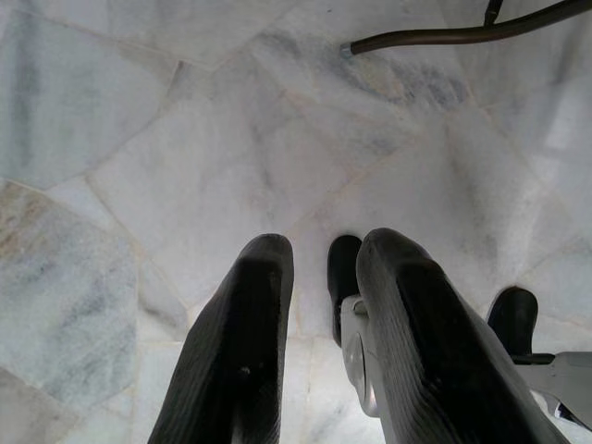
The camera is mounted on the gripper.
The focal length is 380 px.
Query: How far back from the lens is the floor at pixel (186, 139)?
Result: 0.652 meters
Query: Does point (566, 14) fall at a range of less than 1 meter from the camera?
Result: Yes
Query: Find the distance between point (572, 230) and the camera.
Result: 0.630 meters
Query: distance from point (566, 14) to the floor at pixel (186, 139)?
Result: 0.557 meters
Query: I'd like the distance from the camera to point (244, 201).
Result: 0.645 meters
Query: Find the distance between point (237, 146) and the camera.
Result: 0.648 meters
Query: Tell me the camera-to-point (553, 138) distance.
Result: 0.629 meters
